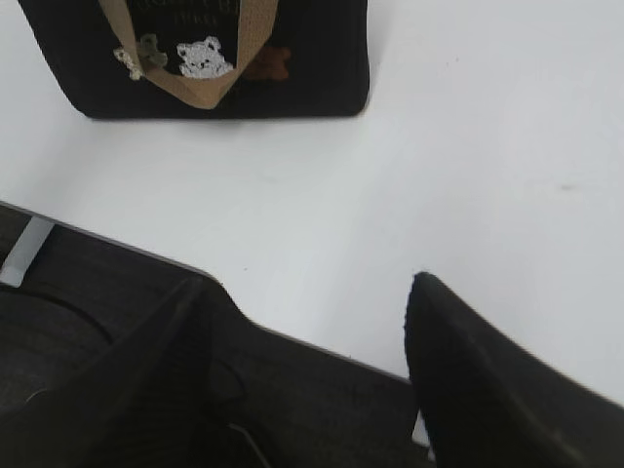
tip-to-bag at pixel 312,79 offset (cm):
0.8 to the right, 1.6 up, 28.2 forward
